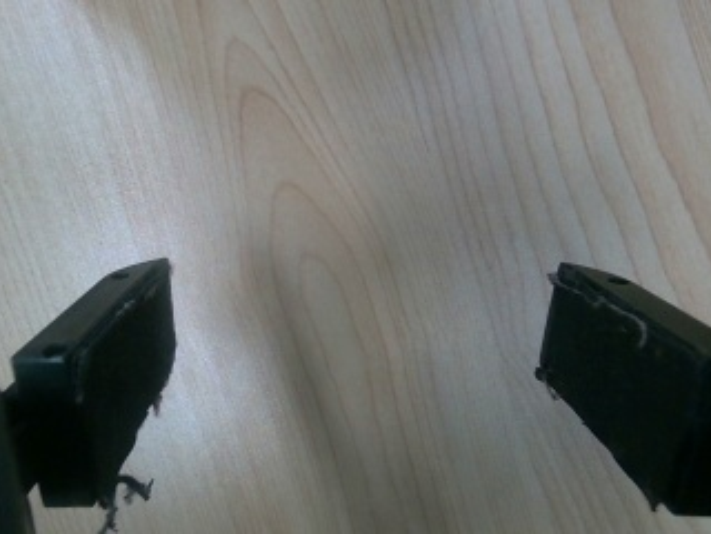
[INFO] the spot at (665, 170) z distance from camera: 16 cm
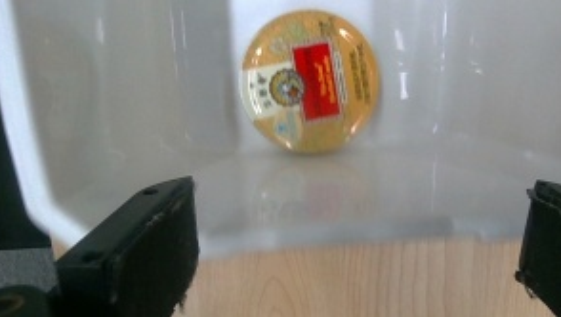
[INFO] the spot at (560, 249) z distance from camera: 8 cm
